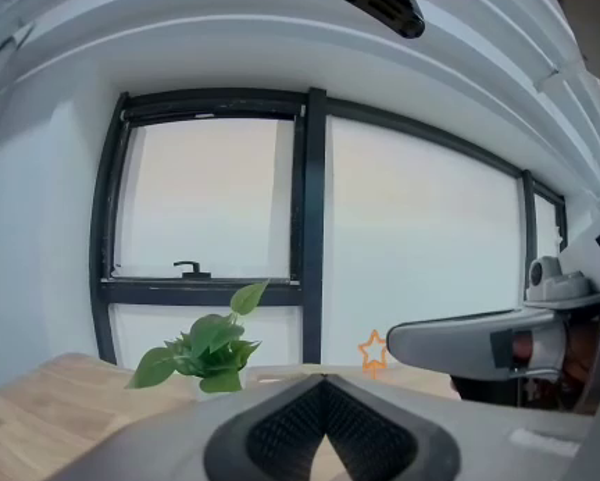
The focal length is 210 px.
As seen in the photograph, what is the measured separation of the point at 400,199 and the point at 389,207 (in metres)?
0.08

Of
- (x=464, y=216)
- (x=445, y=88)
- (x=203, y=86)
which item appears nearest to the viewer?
(x=445, y=88)

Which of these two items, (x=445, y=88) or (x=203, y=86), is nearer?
(x=445, y=88)

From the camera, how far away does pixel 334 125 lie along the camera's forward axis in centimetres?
92.3

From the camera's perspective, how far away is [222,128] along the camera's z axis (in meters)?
0.83

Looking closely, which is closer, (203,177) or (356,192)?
(203,177)

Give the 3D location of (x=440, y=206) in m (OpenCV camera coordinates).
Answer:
(0.732, -0.197, 0.963)

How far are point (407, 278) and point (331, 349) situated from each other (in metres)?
0.49

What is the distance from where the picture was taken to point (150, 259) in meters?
0.77

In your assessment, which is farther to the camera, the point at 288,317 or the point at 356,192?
the point at 356,192

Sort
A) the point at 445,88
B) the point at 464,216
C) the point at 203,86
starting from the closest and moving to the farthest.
the point at 445,88 → the point at 203,86 → the point at 464,216

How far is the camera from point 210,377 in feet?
0.88

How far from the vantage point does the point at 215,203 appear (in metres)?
0.82

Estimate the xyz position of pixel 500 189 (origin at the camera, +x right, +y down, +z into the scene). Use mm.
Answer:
(1329, -390, 1051)

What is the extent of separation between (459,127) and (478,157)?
11.60 inches

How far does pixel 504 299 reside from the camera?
1.00 meters

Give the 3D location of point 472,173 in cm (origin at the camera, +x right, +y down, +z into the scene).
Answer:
(102.7, -44.3, 101.8)

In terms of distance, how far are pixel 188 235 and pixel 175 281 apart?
0.18 meters

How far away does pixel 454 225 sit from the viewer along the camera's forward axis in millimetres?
969

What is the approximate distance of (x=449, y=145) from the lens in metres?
0.98

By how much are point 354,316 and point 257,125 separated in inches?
36.42

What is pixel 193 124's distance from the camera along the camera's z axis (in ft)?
2.67

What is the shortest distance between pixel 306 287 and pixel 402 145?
84.6 centimetres
